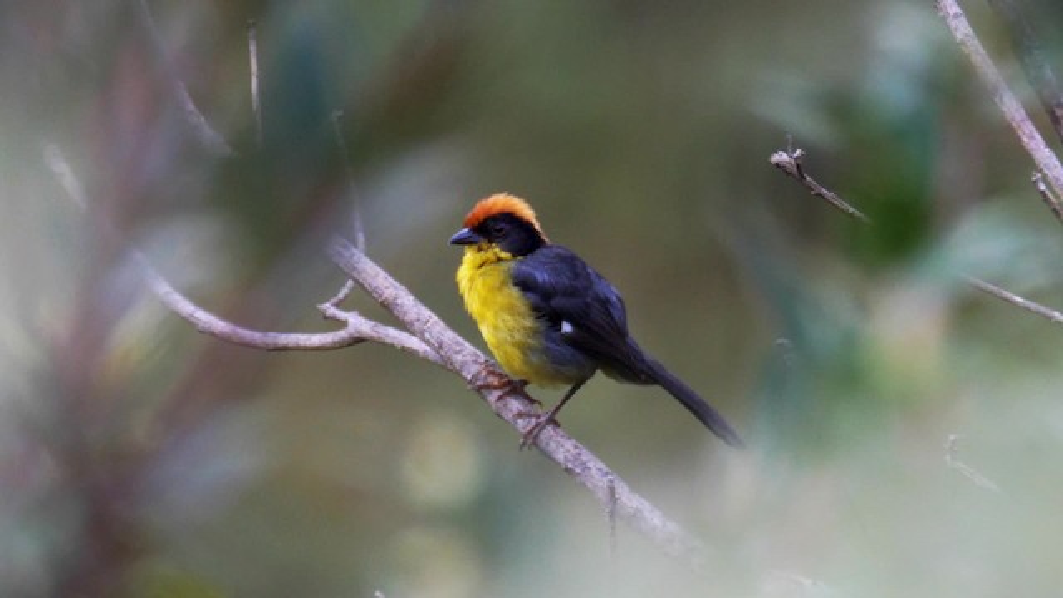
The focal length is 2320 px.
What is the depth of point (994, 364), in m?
0.58
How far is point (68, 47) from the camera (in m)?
0.58
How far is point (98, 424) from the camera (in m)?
0.59
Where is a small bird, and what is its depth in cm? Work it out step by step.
Position in the image: (553, 313)
Edge pixels: (460, 230), (739, 446)
Size in the image = √((739 - 460)² + (446 - 230)²) = 353 px
Actual size ≈ 18.0 cm
Distance from the camera = focal length · actual size / size in the image = 2320 · 18.0 / 353 = 118.3 cm
